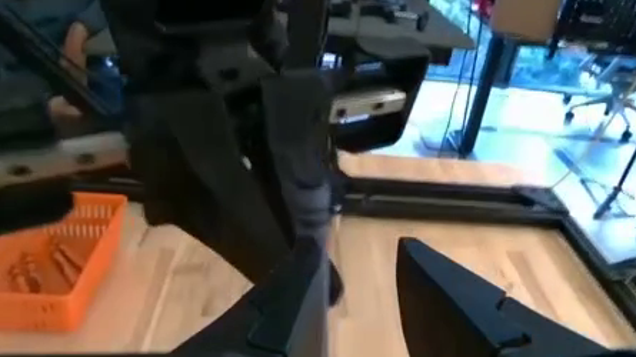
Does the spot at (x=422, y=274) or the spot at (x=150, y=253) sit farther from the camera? The spot at (x=150, y=253)
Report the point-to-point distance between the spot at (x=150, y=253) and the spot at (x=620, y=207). 269.1 centimetres
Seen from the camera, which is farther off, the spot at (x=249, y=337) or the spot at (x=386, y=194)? The spot at (x=386, y=194)
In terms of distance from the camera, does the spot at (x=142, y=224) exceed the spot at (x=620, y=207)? No
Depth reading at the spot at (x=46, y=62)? 52.6 centimetres
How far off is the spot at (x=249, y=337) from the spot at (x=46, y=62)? 57.5 centimetres
